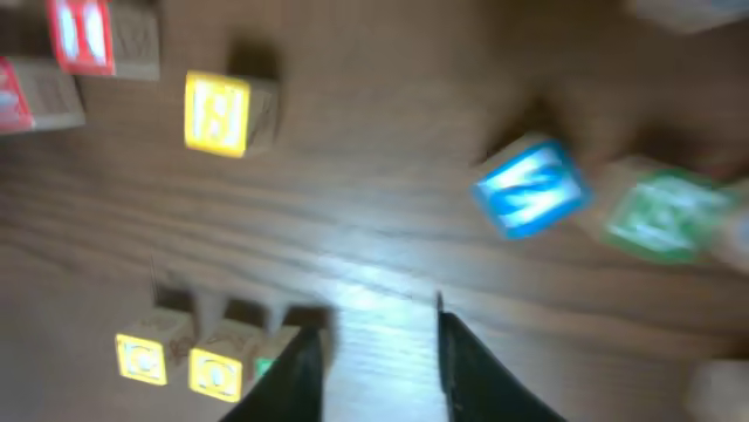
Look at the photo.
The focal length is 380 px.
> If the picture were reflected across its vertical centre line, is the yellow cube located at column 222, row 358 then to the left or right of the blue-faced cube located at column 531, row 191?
right
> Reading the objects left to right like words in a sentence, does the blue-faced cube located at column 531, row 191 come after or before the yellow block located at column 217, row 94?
after
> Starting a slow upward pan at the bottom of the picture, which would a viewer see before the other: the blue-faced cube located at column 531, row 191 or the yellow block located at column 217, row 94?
the blue-faced cube
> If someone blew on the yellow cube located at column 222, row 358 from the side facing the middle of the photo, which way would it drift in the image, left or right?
left
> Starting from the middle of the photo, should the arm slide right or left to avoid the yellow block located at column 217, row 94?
right
